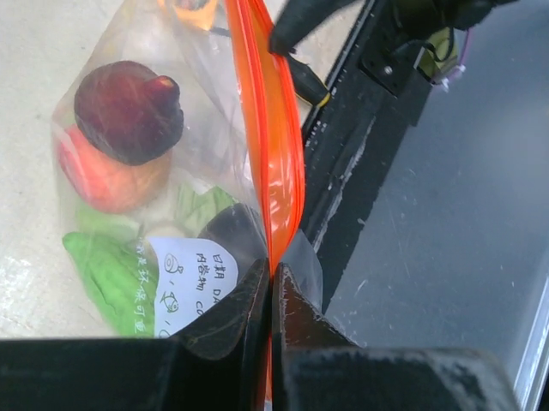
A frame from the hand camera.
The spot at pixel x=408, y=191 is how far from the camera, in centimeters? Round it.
About 46 cm from the camera.
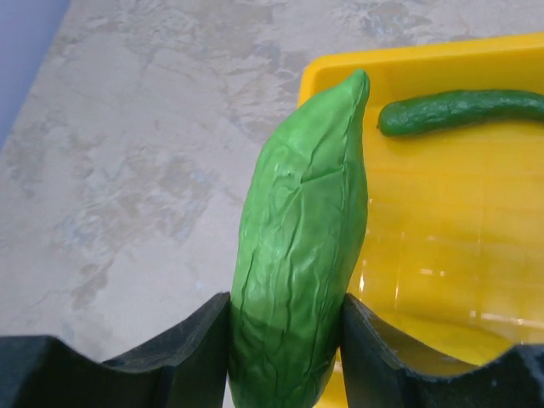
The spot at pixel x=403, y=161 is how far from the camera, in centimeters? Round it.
About 29 cm from the camera.
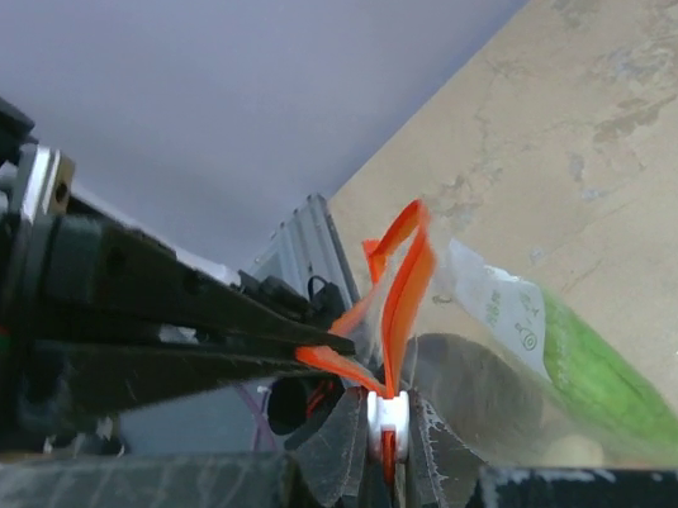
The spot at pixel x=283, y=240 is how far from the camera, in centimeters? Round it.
About 81 cm from the camera.
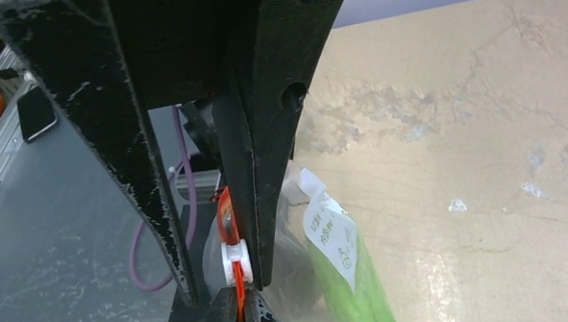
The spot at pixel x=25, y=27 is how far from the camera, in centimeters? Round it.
About 7 cm from the camera.
